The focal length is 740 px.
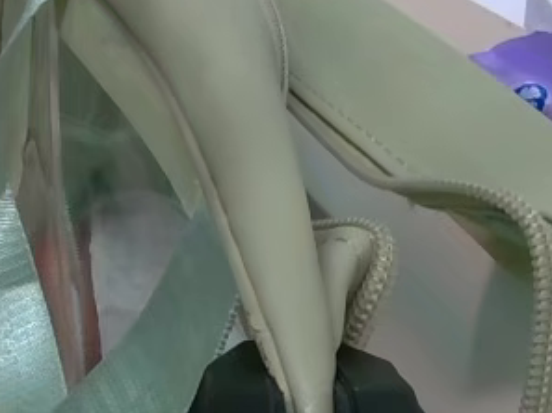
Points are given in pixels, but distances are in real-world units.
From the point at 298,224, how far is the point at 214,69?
0.106ft

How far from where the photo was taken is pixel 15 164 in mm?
185

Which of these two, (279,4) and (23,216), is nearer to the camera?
(279,4)

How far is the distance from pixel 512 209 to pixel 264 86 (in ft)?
0.133

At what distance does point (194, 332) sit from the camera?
107 mm

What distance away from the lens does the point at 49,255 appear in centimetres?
18.4

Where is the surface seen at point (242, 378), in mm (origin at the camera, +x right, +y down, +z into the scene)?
(-4, 18, 77)

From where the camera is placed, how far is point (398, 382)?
3.06 inches

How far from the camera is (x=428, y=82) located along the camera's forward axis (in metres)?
0.129

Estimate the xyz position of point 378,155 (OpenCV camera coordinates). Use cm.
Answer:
(1.5, -0.8, 11.5)

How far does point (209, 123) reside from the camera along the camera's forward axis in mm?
107

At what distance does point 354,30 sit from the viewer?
0.138 metres

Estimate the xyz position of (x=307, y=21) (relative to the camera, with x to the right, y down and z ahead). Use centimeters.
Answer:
(0.5, -3.3, 13.8)

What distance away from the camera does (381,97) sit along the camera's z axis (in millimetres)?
126

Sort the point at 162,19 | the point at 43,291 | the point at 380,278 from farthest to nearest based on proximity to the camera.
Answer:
the point at 43,291 > the point at 162,19 > the point at 380,278

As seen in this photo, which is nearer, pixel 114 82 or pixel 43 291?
pixel 114 82

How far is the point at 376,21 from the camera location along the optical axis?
14.1 cm

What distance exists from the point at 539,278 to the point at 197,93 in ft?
0.179

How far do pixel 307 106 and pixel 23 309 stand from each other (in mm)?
96

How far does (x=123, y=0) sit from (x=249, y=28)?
1.12 inches

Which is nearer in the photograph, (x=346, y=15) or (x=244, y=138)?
(x=244, y=138)

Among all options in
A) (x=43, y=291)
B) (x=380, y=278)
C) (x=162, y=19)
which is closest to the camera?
(x=380, y=278)

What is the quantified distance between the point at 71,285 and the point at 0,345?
2.3 centimetres
